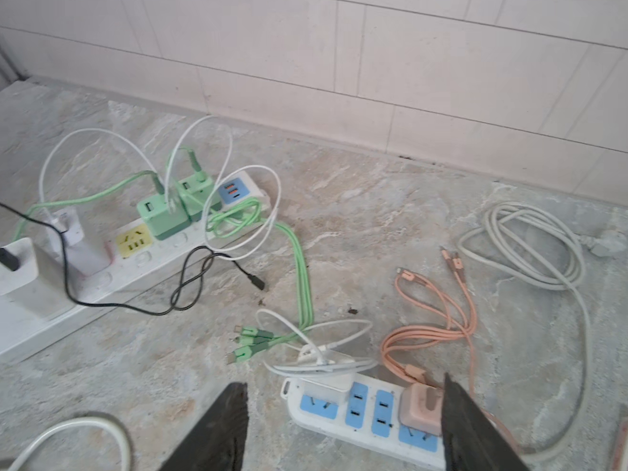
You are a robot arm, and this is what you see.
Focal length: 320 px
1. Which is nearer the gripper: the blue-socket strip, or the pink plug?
the pink plug
